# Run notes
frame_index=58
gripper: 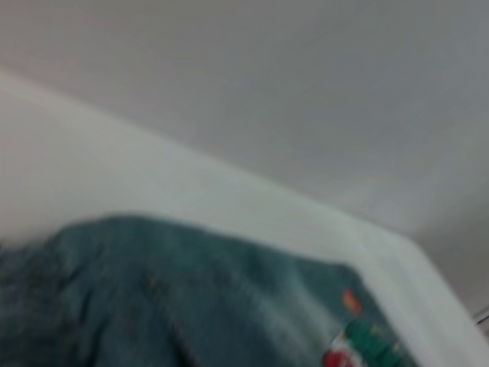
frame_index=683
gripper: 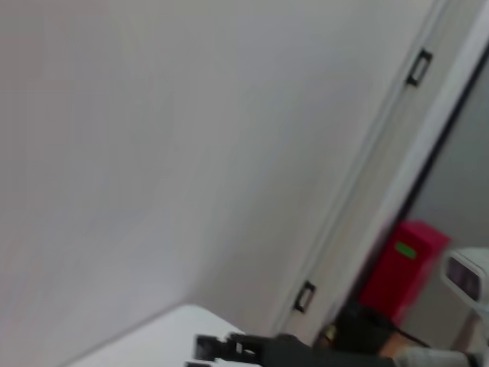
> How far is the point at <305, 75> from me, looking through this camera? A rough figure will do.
744 mm
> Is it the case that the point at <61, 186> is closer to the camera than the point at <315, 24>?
yes
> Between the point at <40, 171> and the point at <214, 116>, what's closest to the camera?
the point at <40, 171>
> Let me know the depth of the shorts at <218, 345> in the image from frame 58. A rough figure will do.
405 mm
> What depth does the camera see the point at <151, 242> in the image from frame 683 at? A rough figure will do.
581 mm
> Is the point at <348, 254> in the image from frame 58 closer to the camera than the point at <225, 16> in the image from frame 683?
no
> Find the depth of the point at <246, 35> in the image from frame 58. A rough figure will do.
512 mm
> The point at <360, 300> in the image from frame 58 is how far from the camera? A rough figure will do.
647 mm
